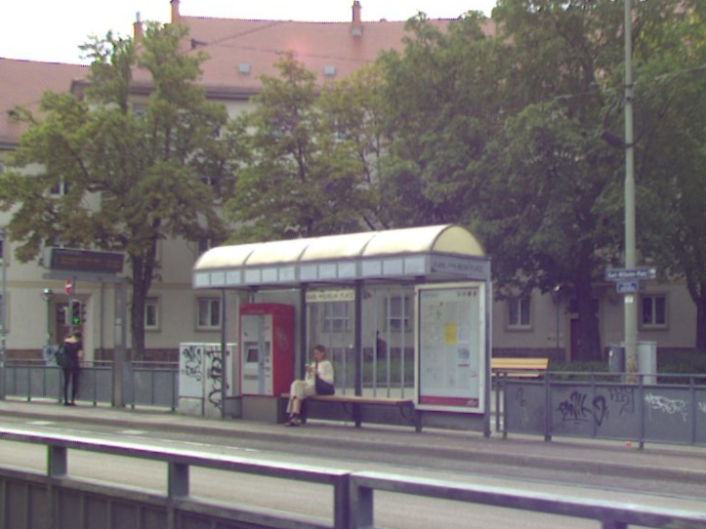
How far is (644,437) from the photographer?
1211 cm

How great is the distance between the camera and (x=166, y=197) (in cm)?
3892

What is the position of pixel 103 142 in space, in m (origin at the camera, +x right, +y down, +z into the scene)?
(-9.75, -4.58, 39.14)

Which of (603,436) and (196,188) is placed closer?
(603,436)

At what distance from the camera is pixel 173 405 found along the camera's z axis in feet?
62.9

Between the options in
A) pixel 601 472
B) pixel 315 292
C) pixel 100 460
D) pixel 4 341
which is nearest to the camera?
pixel 601 472

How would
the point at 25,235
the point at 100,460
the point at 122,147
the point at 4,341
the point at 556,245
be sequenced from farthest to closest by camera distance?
the point at 4,341 > the point at 25,235 > the point at 122,147 > the point at 556,245 > the point at 100,460

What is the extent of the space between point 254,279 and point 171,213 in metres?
23.9

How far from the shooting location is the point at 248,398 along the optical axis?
16.9m

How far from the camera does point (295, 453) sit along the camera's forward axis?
12975 millimetres

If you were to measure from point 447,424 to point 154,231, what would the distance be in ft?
88.9

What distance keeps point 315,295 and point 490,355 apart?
3685 mm

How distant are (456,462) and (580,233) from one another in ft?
62.0

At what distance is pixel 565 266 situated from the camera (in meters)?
26.2

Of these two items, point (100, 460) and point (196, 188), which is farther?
point (196, 188)

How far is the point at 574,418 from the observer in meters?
12.9

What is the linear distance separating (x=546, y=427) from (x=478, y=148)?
17.3 meters

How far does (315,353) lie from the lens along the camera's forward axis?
52.9 feet

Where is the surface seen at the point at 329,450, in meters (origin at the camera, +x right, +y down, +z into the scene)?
(-0.30, 2.43, 13.04)

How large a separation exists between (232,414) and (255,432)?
2996 mm

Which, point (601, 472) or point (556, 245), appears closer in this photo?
point (601, 472)

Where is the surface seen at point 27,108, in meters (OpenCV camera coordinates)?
(-15.70, -7.28, 48.64)

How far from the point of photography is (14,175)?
4596 centimetres
